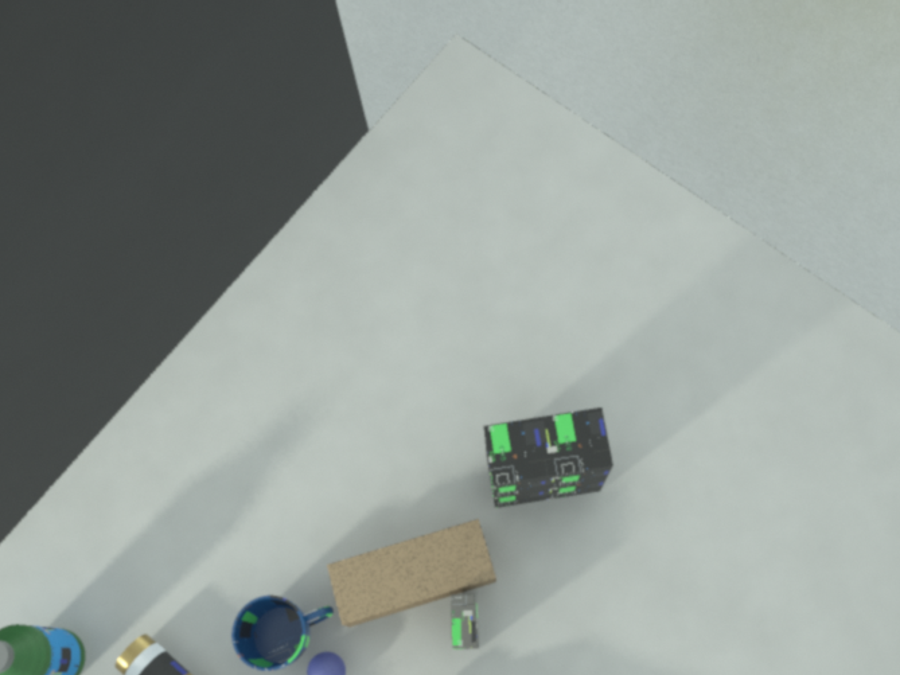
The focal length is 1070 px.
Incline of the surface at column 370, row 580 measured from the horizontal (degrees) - 0 deg
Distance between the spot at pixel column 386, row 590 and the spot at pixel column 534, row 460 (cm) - 21.3 centimeters
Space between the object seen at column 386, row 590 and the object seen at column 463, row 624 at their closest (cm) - 0.4 centimeters
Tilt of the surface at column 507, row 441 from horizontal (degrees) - 0 deg
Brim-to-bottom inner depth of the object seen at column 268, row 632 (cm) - 6.2 centimeters
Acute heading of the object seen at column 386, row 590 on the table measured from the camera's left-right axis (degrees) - 16 deg
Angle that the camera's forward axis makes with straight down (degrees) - 18 deg
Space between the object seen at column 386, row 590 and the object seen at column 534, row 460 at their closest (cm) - 2.5 centimeters
